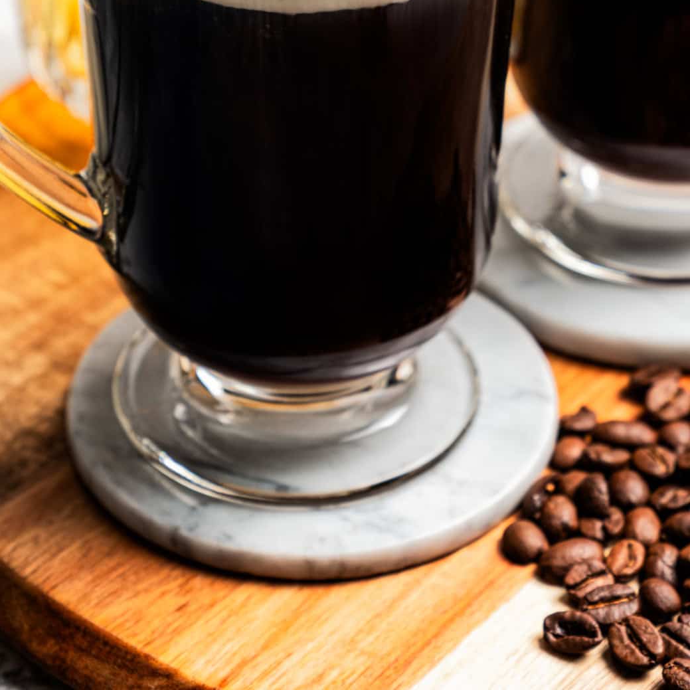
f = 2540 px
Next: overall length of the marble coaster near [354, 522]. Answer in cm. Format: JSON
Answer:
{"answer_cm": 8.8}
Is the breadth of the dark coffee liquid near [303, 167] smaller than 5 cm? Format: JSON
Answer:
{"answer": false}
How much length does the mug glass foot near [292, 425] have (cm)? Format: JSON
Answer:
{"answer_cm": 7.0}
